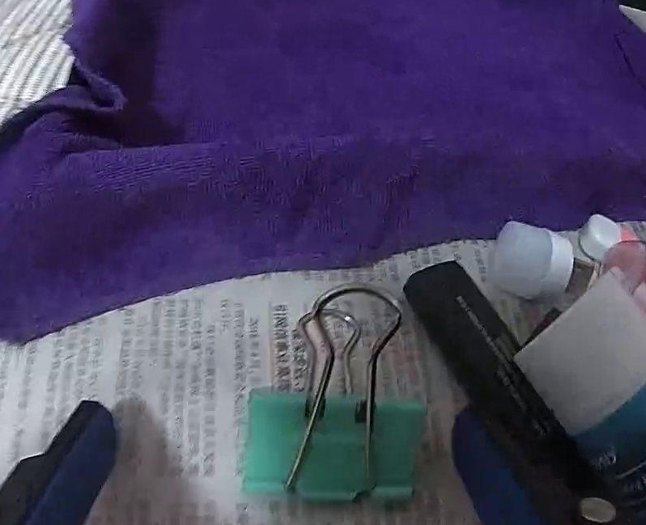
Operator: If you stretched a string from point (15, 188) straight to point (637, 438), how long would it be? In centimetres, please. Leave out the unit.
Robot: 16.2
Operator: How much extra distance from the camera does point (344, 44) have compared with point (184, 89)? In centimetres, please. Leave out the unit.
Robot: 3.6
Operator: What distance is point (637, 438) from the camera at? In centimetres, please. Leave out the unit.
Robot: 9.2
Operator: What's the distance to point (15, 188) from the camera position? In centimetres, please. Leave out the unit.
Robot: 10.8
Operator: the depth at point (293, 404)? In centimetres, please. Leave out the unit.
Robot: 10.6
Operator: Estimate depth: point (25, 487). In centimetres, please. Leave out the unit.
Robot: 6.9
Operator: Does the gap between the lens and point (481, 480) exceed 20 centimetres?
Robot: No
